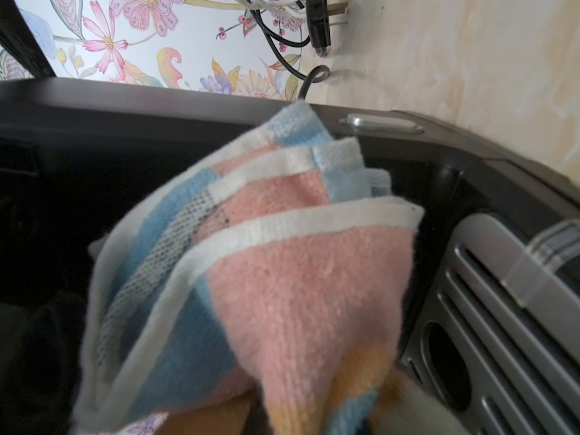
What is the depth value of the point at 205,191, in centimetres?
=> Roughly 7.3 centimetres from the viewpoint.
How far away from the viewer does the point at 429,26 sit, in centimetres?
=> I'd estimate 15.3 centimetres.
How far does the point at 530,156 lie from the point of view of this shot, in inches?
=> It's about 3.7 inches away.
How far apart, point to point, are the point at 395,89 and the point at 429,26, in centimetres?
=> Somewhere around 4.0 centimetres.
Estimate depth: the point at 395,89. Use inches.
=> About 7.4 inches from the camera.
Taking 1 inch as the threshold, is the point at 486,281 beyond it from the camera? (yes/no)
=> Yes
